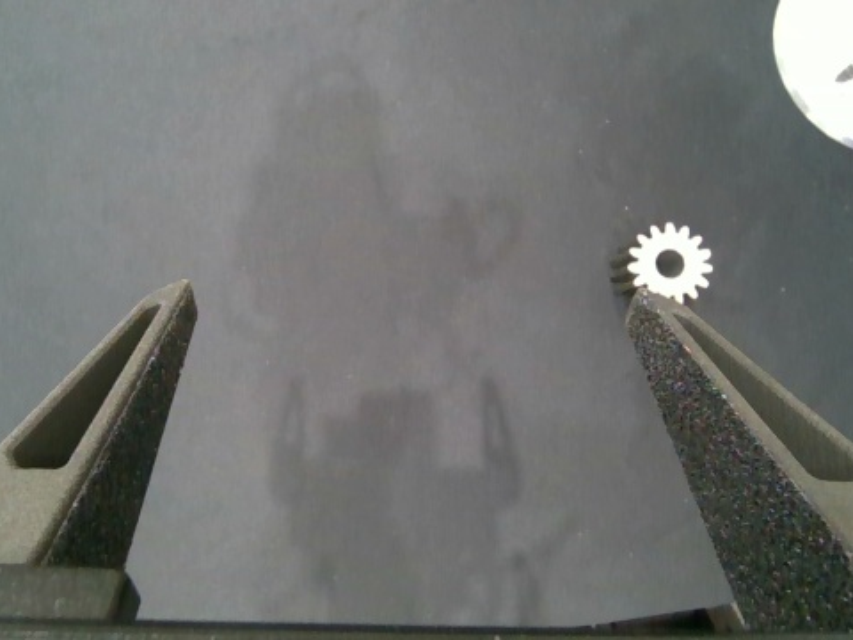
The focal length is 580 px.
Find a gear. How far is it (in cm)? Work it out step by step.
Location: (670, 246)
Endpoints: (628, 250), (710, 271)
Size in the image = sqrt((710 - 628)^2 + (271 - 250)^2) = 85 px
Physical size: about 4.3 cm
Distance = focal length * physical size / size in the image = 580 * 4.3 / 85 = 29.3 cm
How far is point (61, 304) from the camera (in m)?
0.323
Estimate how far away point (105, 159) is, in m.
0.332
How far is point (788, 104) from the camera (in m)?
0.326
